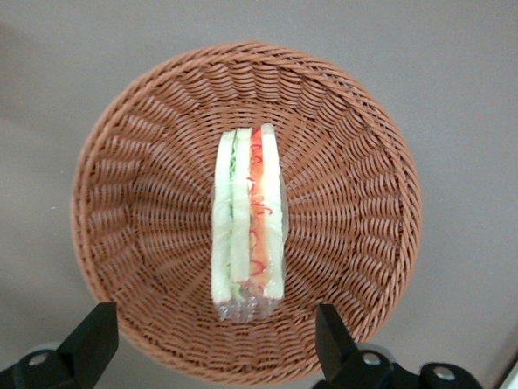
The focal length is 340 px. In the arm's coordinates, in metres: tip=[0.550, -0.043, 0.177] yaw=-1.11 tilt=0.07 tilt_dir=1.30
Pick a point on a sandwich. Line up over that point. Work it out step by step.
Sandwich: pixel (248, 226)
Where the gripper would land: (228, 273)
Gap right in the picture ~ 0.012 m
Gap up in the picture ~ 0.025 m
Picture right, in the arm's axes = (cos(yaw), sin(yaw)) = (cos(-1.11), sin(-1.11)) = (0.445, -0.896)
Picture up, in the arm's axes = (-sin(yaw), cos(yaw)) = (0.896, 0.445)
Move = gap right * picture right + gap up * picture up = 0.012 * (0.445, -0.896) + 0.025 * (0.896, 0.445) = (0.028, 0.000) m
New position = tip + move = (0.550, -0.043) + (0.028, 0.000) = (0.578, -0.043) m
Length of the move = sqrt(0.028**2 + 0.000**2) = 0.028 m
Lined up to begin with (within 0.02 m)? 0.028 >= 0.02, so no
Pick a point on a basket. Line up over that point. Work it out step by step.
Basket: pixel (146, 205)
Where the gripper would land: (228, 273)
Gap right in the picture ~ -0.089 m
Gap up in the picture ~ 0.027 m
Picture right, in the arm's axes = (cos(yaw), sin(yaw)) = (cos(-1.11), sin(-1.11)) = (0.445, -0.896)
Picture up, in the arm's axes = (-sin(yaw), cos(yaw)) = (0.896, 0.445)
Move = gap right * picture right + gap up * picture up = -0.089 * (0.445, -0.896) + 0.027 * (0.896, 0.445) = (-0.015, 0.092) m
New position = tip + move = (0.550, -0.043) + (-0.015, 0.092) = (0.535, 0.049) m
Length of the move = sqrt((-0.015)**2 + 0.092**2) = 0.093 m
Lined up to begin with (within 0.02 m)? 0.093 >= 0.02, so no
